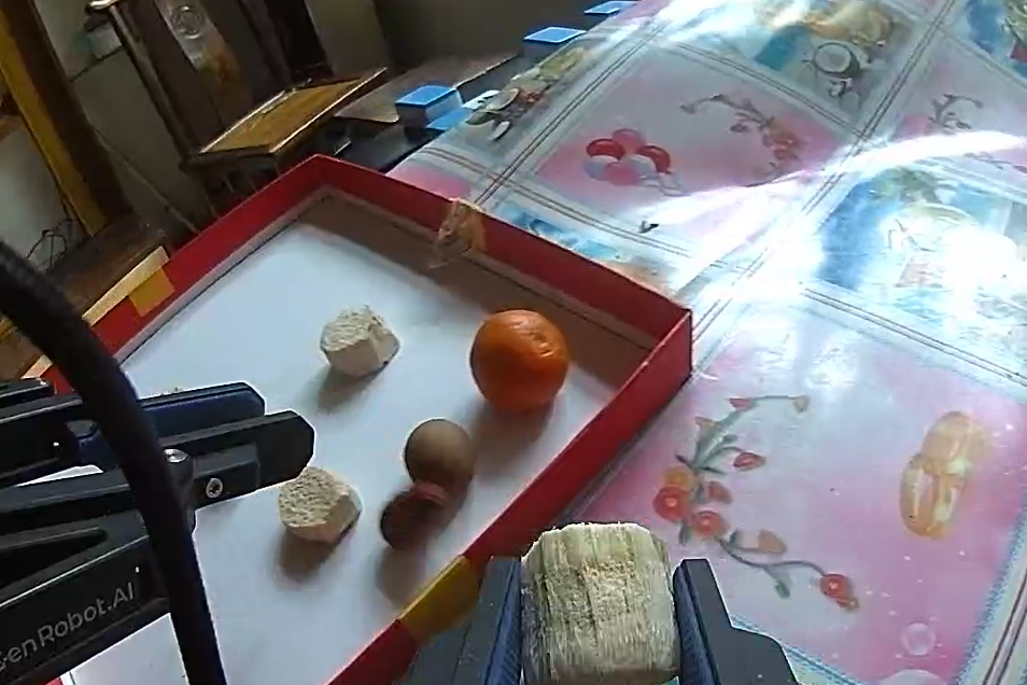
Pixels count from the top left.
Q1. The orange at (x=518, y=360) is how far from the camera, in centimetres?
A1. 21.8

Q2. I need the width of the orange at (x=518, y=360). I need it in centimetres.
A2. 3.4

